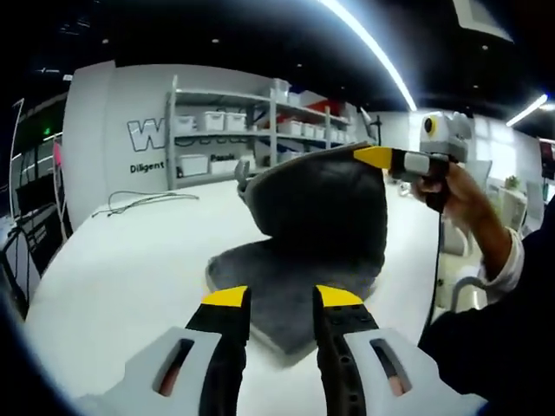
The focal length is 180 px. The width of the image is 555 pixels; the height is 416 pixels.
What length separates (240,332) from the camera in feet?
0.222

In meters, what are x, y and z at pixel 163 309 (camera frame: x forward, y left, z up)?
(0.162, 0.141, -0.122)

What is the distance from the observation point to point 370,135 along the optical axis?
182.8cm

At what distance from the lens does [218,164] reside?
2492 millimetres

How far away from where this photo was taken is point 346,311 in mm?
77

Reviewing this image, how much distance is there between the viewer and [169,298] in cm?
18.3

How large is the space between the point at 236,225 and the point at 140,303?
293 mm

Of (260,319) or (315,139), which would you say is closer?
(260,319)

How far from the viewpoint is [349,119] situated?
449.7 cm

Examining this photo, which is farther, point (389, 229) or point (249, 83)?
point (249, 83)

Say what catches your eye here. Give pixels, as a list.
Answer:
- thin cable (143, 201)
- dark grey towel (285, 274)
- white table (121, 278)

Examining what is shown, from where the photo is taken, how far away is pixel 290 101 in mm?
2861

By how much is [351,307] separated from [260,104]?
319.2 centimetres

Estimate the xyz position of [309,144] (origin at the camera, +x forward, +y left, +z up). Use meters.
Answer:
(3.987, -0.638, 1.443)

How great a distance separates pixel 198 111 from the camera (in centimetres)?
231.2

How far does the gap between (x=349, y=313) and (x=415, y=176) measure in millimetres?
197

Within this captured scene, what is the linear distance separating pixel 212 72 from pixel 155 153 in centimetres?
164.2
